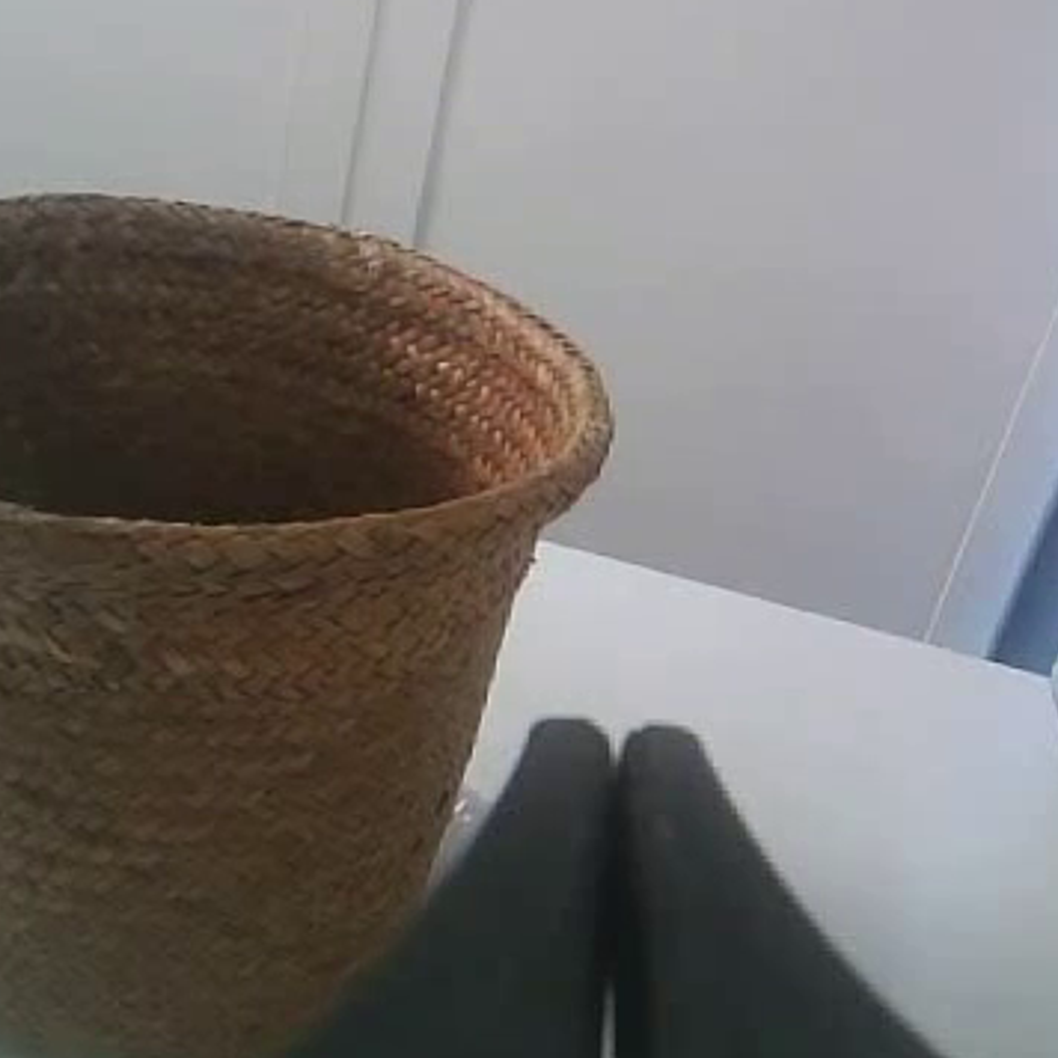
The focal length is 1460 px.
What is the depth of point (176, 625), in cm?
38.3
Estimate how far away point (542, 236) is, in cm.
123.6
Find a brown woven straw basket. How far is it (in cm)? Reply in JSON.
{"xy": [173, 491], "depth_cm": 61.8}
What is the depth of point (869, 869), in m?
0.689
